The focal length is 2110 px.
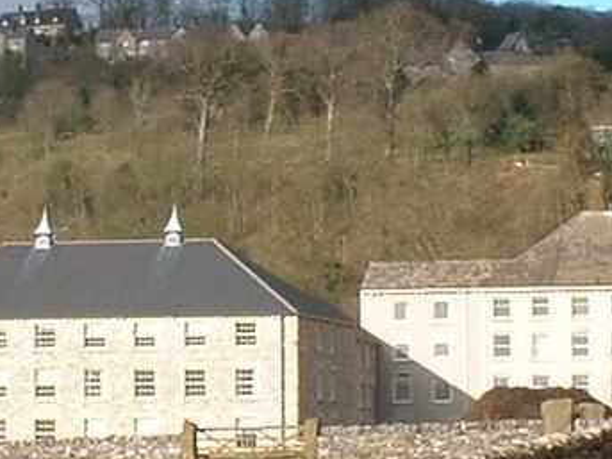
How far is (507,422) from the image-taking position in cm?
5916

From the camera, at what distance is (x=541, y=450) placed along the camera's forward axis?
19.2 meters

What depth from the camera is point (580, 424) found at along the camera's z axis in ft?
98.2

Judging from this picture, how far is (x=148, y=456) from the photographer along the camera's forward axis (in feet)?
199

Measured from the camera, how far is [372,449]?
184 ft

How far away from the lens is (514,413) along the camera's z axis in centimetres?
7041

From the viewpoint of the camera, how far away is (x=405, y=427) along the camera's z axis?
193 feet
